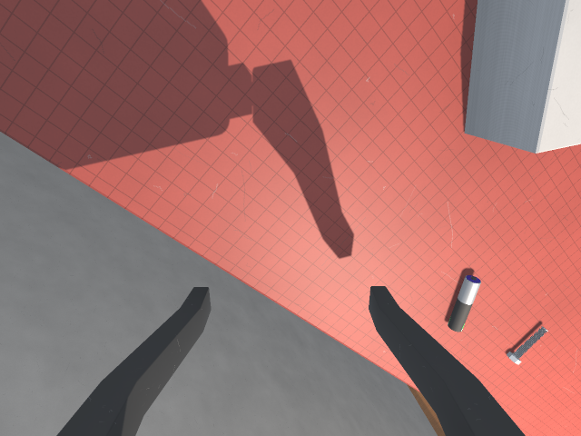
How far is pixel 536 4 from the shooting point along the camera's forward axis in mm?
137

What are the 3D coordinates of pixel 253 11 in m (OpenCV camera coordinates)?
(-0.016, -0.091, 0.148)

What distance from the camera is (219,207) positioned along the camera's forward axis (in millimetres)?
183

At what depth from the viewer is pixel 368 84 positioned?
17.2 cm

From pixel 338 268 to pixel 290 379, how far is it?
1.332 ft

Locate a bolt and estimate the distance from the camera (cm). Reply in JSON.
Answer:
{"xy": [526, 346], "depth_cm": 28.6}

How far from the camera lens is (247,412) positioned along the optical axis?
0.423m

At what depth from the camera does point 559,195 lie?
0.757ft

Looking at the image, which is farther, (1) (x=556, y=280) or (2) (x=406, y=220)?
(1) (x=556, y=280)

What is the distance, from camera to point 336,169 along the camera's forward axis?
188 mm

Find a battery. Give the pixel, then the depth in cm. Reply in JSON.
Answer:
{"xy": [464, 302], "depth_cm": 24.2}

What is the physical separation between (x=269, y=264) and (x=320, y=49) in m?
0.120

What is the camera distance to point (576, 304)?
28.5cm

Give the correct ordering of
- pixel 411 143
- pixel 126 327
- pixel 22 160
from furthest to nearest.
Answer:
pixel 22 160 → pixel 126 327 → pixel 411 143

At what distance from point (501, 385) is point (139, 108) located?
37.1cm

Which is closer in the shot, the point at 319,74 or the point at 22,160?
the point at 319,74

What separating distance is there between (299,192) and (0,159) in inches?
18.93

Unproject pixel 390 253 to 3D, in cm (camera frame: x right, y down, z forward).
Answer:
(6.6, 2.4, 22.1)

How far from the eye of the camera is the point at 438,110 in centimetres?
18.6
